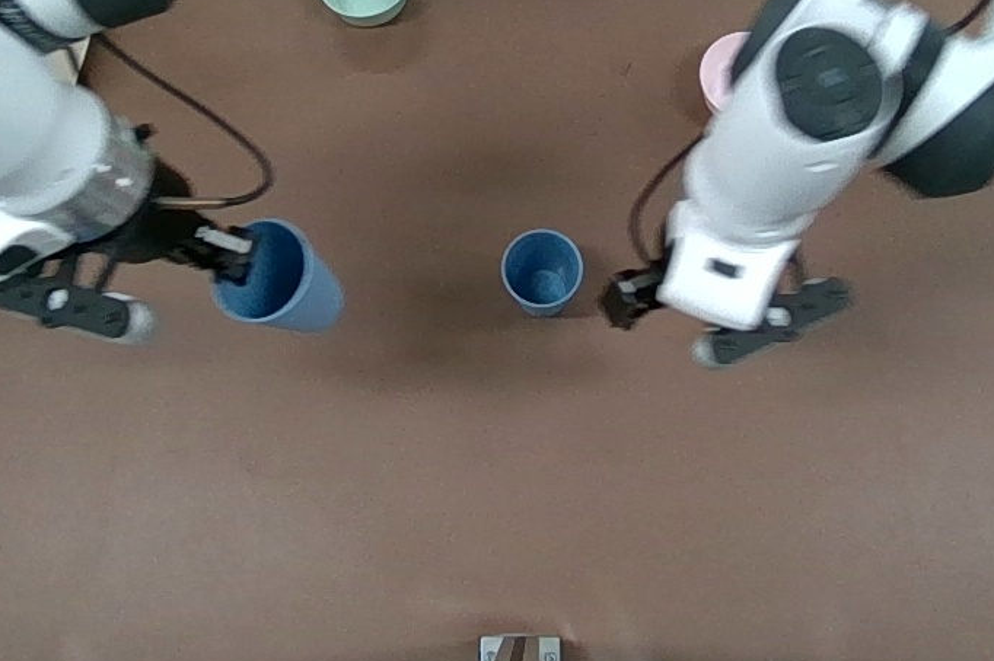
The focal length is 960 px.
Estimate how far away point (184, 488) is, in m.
1.03
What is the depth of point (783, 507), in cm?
101.0
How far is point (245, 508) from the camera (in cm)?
102.4
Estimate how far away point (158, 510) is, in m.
1.02
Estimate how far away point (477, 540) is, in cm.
100.8
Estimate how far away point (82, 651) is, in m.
0.97
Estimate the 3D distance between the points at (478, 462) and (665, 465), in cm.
20.0
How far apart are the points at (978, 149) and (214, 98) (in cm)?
90.4
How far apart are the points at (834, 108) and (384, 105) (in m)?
0.76
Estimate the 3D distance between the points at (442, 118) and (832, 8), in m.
0.68
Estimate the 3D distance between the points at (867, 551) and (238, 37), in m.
0.95
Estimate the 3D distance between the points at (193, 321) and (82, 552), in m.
0.26
